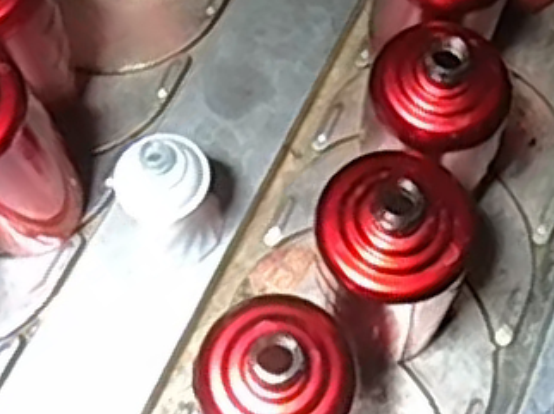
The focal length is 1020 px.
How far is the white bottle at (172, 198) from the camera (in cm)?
63.0
